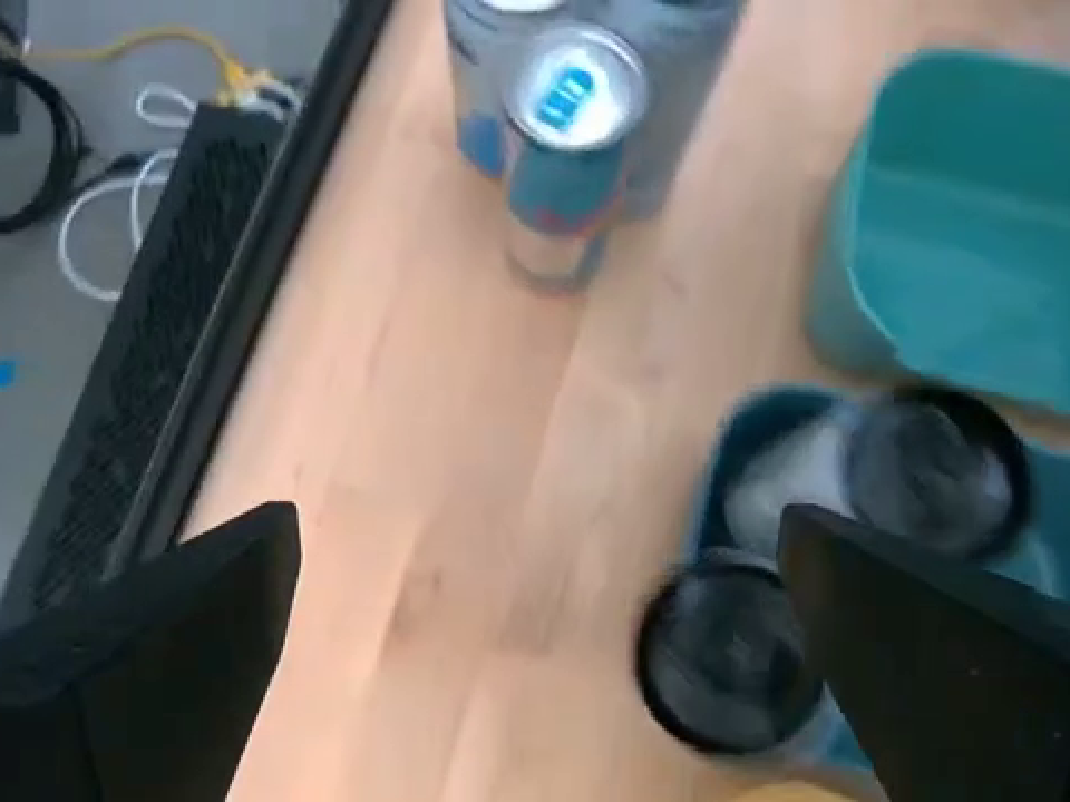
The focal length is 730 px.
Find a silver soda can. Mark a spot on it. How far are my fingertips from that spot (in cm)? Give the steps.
Where the fingertips would meet: pixel (557, 534), depth ≈ 11.0 cm
Silver soda can: pixel (576, 99), depth ≈ 25.7 cm
Ahead = object depth − fingertip depth = 25.7 − 11.0 = 14.7 cm
Right of the fingertips ≈ 2.1 cm
Down from the fingertips ≈ -12.9 cm
Total distance = √(ahead² + right² + down²) = √(14.7² + 2.1² + (-12.9)²) = 19.7 cm
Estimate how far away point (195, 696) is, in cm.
7.6
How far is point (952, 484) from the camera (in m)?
0.199
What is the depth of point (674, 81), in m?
0.282
